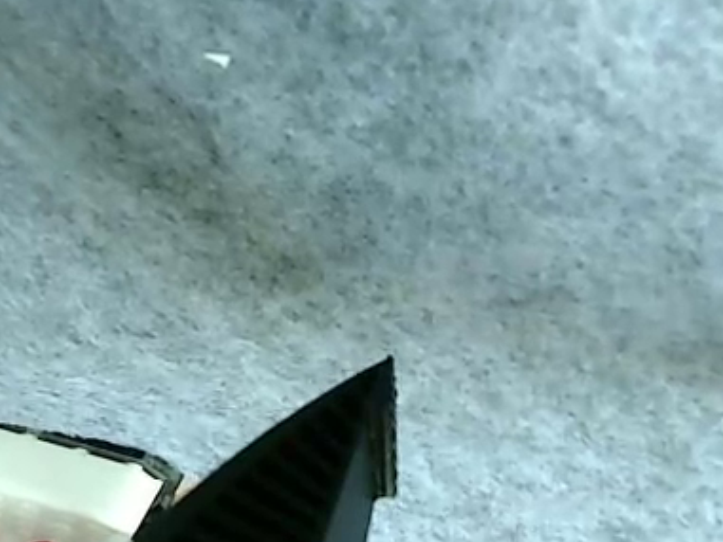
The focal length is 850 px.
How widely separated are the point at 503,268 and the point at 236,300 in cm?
5.2

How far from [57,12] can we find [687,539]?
135 mm

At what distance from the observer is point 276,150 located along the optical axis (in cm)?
11.4

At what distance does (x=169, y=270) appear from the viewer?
0.485 feet

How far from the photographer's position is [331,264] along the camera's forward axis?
5.07 inches

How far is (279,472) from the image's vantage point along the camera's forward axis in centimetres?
10.5

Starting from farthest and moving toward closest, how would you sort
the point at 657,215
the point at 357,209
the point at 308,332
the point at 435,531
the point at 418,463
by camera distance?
the point at 435,531 > the point at 418,463 > the point at 308,332 > the point at 357,209 > the point at 657,215

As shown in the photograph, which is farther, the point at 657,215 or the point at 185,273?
the point at 185,273

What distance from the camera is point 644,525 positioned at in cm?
15.7

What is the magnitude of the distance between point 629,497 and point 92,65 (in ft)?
0.37

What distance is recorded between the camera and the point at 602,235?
0.337 feet

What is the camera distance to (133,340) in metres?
0.17

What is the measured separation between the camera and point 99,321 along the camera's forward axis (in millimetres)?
172

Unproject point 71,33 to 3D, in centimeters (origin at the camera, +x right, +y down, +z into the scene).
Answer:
(-3.6, -3.0, 11.2)

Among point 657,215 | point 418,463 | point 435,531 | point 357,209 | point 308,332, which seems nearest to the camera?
point 657,215

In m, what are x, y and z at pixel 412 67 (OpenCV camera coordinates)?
(0.006, -0.023, 0.095)

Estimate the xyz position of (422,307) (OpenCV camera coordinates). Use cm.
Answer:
(0.9, 0.6, 12.9)

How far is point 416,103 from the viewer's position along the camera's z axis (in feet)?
0.32

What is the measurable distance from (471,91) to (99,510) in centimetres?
17.3

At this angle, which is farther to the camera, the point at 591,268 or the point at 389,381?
the point at 389,381

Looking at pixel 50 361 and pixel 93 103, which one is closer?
pixel 93 103

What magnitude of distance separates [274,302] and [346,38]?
0.06 metres

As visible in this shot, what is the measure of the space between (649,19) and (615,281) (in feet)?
0.13
